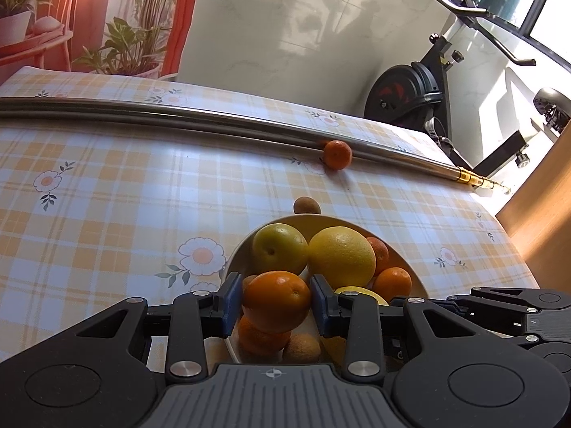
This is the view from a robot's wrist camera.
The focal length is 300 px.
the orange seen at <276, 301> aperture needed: 0.031 m
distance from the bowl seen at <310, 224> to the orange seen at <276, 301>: 0.160 m
